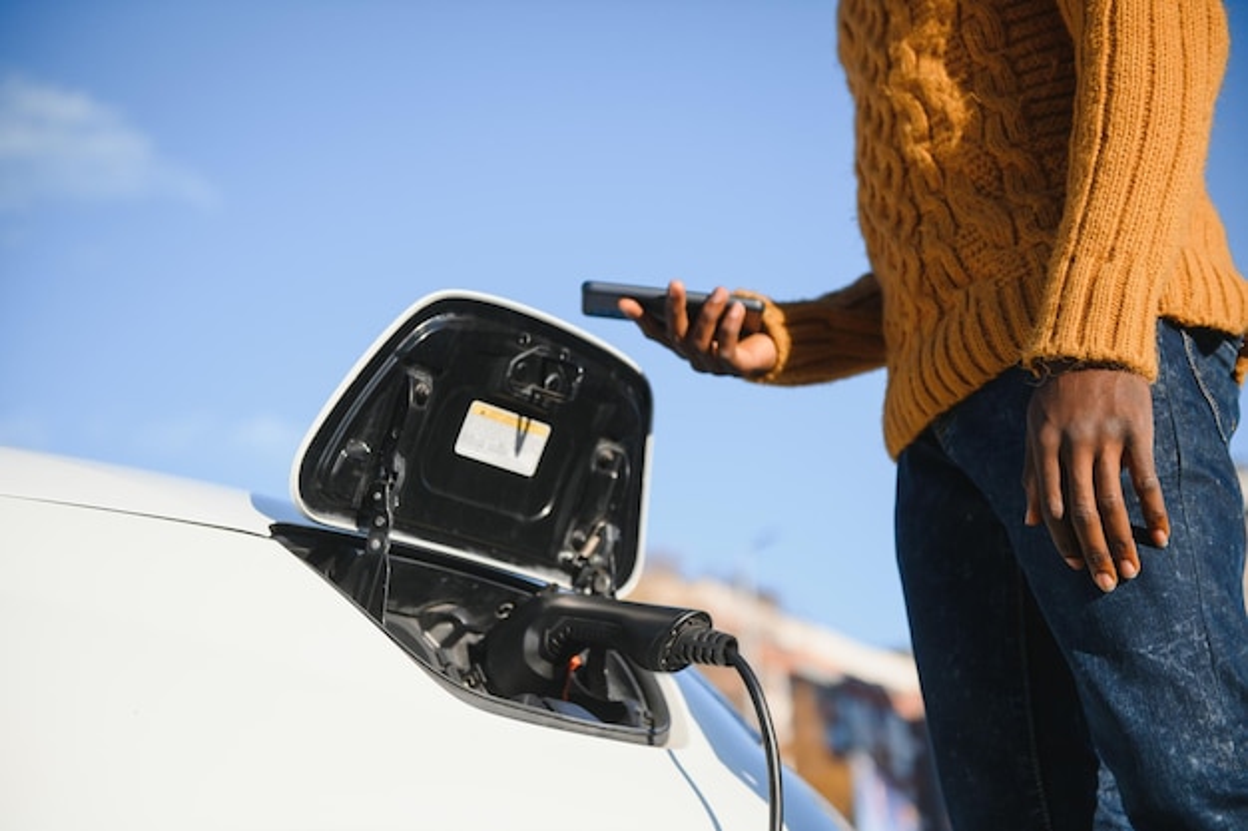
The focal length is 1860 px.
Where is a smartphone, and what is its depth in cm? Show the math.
Pixel: (656, 301)
Edge pixels: (581, 293), (762, 311)
Span in the image = sqrt((762 - 581)^2 + (311 - 293)^2) = 182 px
True span: about 14.5 cm
Distance = focal length * true span / span in the image = 1860 * 14.5 / 182 = 148.2 cm
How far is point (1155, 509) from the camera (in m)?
1.08
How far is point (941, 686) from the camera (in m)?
1.28
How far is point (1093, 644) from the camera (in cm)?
111.1
